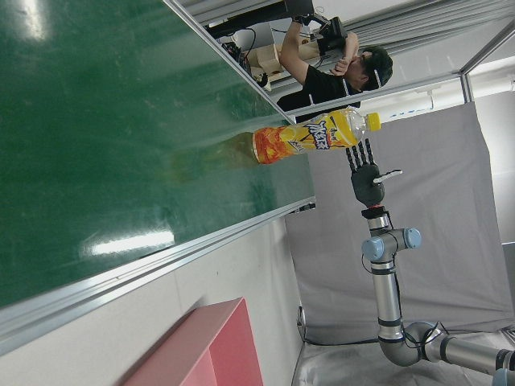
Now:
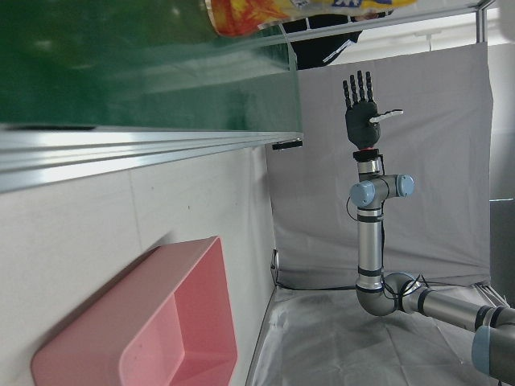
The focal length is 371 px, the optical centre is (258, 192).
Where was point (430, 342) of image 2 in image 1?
out of view
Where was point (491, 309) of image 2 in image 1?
[509, 352]
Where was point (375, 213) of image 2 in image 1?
[387, 266]
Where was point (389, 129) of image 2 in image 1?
[395, 185]
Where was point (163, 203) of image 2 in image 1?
[197, 272]
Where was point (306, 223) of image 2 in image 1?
[327, 278]
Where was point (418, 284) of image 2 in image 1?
[438, 331]
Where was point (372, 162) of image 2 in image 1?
[381, 218]
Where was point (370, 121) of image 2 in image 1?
[374, 181]
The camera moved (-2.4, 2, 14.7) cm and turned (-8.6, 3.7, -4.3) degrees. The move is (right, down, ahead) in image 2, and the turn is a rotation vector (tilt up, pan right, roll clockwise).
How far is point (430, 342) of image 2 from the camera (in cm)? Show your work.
In image 1: out of view, so can't triangulate
Depth by eye ≈ 122.6 cm
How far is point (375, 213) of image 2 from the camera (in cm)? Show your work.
In image 1: (387, 266)
Lens distortion: small
With the camera's turn undone = (387, 266) rotated by (8.6, -3.7, 4.3) degrees = (355, 217)
Disparity in x = 355 - 375 = -20 px
Pixels from centre = 355 - 258 = 97 px
Depth = (focal length × move right - pixels from centre × move ahead) / disparity = (371 × (-2.4) - 97 × 14.7) / (-20) = (-890.4 - 1425.9) / (-20) = -2316.3 / (-20) = 115.8 cm
